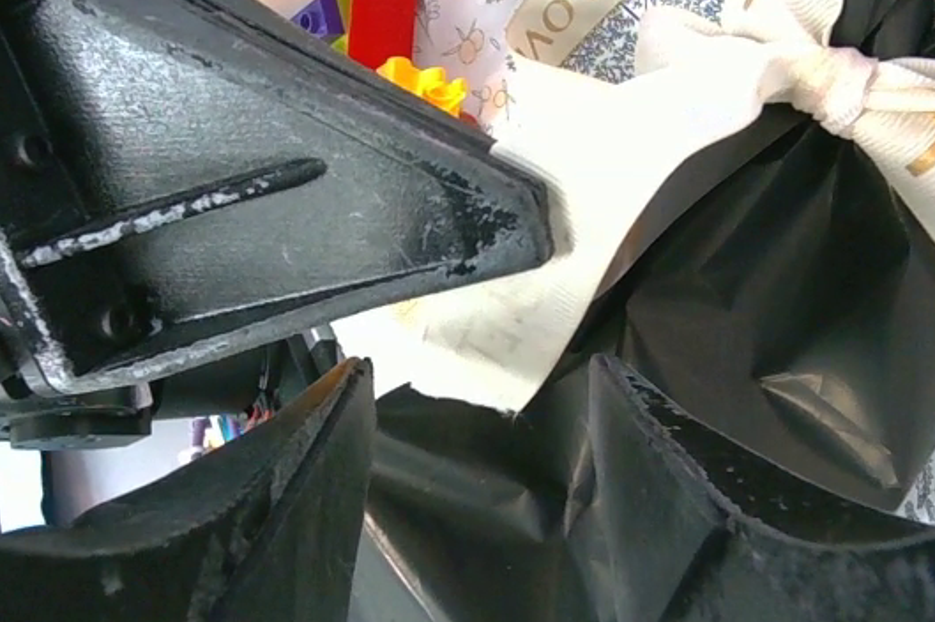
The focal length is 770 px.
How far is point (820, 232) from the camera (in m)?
0.145
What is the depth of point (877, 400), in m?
0.146
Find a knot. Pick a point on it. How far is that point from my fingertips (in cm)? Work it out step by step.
Where the fingertips would meet: at (480, 373), depth ≈ 14.9 cm
Knot: at (833, 71), depth ≈ 12.6 cm
Forward = object depth - fingertip depth = 12.6 - 14.9 = -2.3 cm
Right of the fingertips ≈ 5.9 cm
Down from the fingertips ≈ -5.3 cm
Total distance = sqrt(forward^2 + right^2 + down^2) = sqrt((-2.3)^2 + 5.9^2 + (-5.3)^2) = 8.3 cm
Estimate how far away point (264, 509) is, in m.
0.080
